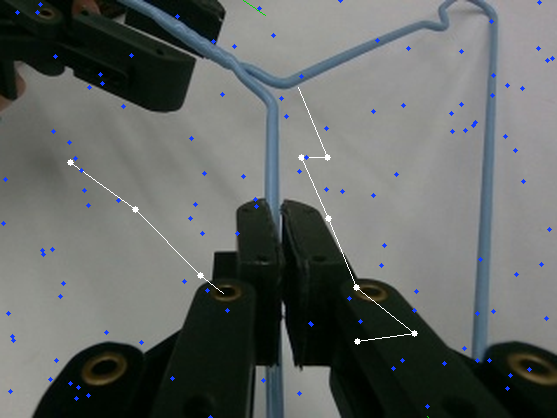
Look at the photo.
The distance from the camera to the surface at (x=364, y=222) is 20.0 centimeters.
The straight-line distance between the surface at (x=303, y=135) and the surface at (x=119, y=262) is 12.9 centimeters.
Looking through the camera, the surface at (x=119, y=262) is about 19.4 centimeters away.
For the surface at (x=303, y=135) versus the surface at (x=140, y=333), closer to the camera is the surface at (x=140, y=333).
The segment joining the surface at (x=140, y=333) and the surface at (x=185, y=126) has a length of 13.0 centimeters.
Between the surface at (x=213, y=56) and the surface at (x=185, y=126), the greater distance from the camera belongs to the surface at (x=185, y=126).
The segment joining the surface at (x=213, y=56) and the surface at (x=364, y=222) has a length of 10.9 centimeters.
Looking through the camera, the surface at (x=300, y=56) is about 26.5 centimeters away.
